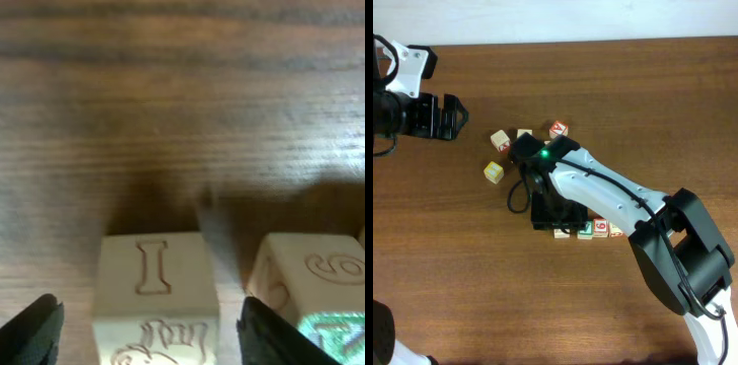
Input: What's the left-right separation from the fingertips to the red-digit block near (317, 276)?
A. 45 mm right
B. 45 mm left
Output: A.
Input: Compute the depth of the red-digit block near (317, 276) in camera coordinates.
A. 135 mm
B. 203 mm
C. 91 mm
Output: C.
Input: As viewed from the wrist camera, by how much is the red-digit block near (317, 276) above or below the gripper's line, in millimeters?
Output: 12 mm up
